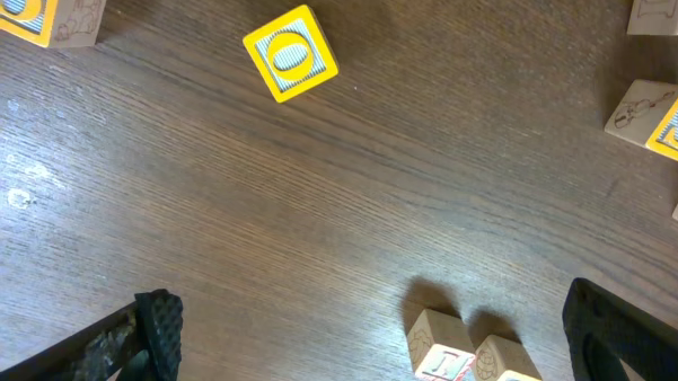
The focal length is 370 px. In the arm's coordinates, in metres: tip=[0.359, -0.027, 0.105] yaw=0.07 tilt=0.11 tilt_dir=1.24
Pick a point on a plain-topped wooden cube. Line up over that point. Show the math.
Plain-topped wooden cube: pixel (504, 364)
Going straight down, the gripper lands at: (351, 166)
Offset right in the picture ~ 0.097 m
Offset up in the picture ~ -0.125 m
Picture right, in the arm's axes = (cos(yaw), sin(yaw)) = (cos(0.07), sin(0.07)) = (0.998, 0.070)
Picture up, in the arm's axes = (-sin(yaw), cos(yaw)) = (-0.070, 0.998)
Move = offset right * picture right + offset up * picture up = 0.097 * (0.998, 0.070) + (-0.125) * (-0.070, 0.998) = (0.106, -0.118) m
New position = tip + move = (0.359, -0.027) + (0.106, -0.118) = (0.465, -0.145) m
Distance to move = sqrt(0.106**2 + (-0.118)**2) = 0.159 m
Lined up before moving (within 0.02 m)? 0.159 >= 0.02, so no
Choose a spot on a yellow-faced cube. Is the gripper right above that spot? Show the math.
Yellow-faced cube: pixel (287, 46)
Going straight down, the gripper lands at: (351, 166)
Offset right in the picture ~ -0.027 m
Offset up in the picture ~ 0.063 m
Picture right, in the arm's axes = (cos(yaw), sin(yaw)) = (cos(0.07), sin(0.07)) = (0.998, 0.070)
Picture up, in the arm's axes = (-sin(yaw), cos(yaw)) = (-0.070, 0.998)
Move = offset right * picture right + offset up * picture up = -0.027 * (0.998, 0.070) + 0.063 * (-0.070, 0.998) = (-0.031, 0.061) m
New position = tip + move = (0.359, -0.027) + (-0.031, 0.061) = (0.328, 0.034) m
Distance to move = sqrt((-0.031)**2 + 0.061**2) = 0.068 m
Lined up (within 0.02 m)? 0.068 >= 0.02, so no
